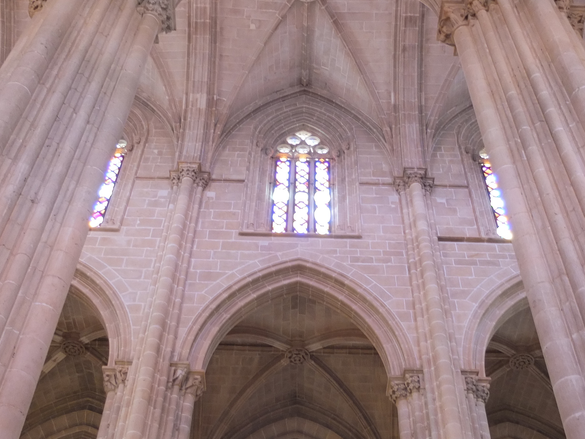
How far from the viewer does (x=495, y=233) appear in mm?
13560

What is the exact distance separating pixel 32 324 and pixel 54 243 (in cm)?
84

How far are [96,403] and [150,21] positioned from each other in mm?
9667

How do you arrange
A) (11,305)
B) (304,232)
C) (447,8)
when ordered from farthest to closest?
1. (304,232)
2. (447,8)
3. (11,305)

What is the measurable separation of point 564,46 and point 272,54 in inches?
383

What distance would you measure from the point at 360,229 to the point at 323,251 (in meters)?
0.94

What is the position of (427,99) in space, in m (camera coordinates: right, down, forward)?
(2.94, -2.61, 15.85)

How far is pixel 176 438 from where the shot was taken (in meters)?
10.1

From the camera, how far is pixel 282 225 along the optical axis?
1418 centimetres

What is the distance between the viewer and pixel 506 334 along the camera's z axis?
45.7ft

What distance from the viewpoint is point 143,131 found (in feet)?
51.7

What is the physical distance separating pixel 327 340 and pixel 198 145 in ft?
15.5

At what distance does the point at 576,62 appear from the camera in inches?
277

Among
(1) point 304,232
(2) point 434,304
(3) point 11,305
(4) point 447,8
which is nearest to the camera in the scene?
(3) point 11,305

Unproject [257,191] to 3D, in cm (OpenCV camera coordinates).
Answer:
(-71, -57, 1462)

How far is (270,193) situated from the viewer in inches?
584

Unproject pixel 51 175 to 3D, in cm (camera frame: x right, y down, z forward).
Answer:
(-209, -38, 632)

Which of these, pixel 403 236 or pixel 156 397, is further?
pixel 403 236

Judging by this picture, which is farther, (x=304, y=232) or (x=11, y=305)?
(x=304, y=232)

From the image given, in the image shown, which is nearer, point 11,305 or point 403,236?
point 11,305

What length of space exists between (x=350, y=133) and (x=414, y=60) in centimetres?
208

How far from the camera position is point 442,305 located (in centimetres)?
1174

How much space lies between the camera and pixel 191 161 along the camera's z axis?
1439 cm
